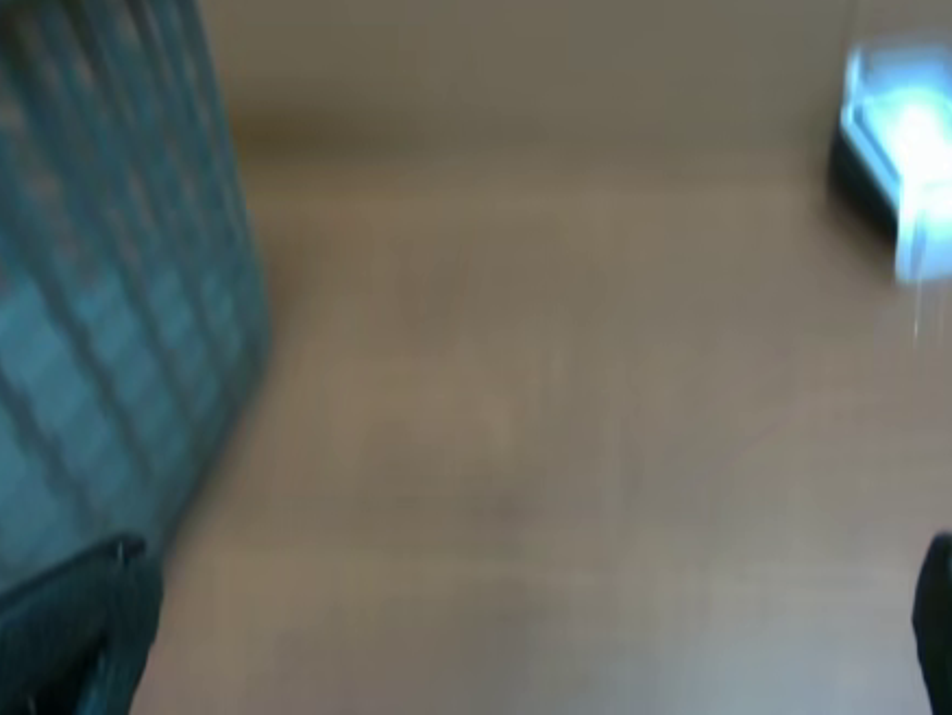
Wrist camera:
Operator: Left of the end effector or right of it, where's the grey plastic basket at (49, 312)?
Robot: Left.
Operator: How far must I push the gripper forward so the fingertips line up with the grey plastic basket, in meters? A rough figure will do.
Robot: About 0.15 m.
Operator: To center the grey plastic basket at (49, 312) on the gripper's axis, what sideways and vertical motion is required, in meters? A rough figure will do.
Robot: Left 0.16 m / down 0.03 m.
